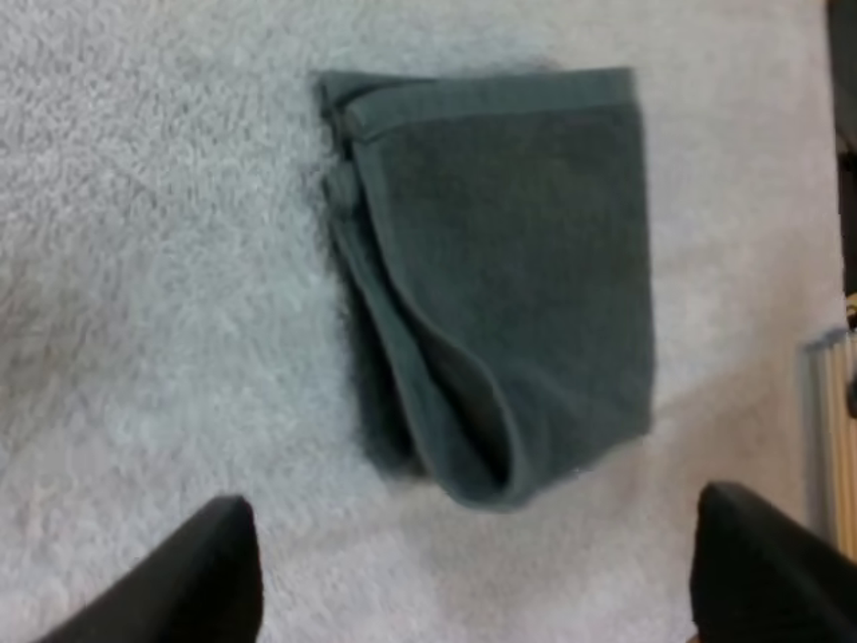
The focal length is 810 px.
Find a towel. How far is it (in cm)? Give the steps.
Pixel: (486, 197)
Edges: (479, 80), (502, 509)
Apparent span = sqrt((502 - 479)**2 + (509 - 80)**2) = 430 px
Real span ~ 14.7 cm
Depth = focal length * real span / apparent span = 810 * 14.7 / 430 = 27.7 cm
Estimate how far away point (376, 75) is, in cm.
27.5
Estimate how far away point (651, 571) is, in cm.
39.5
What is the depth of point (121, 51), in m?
0.217
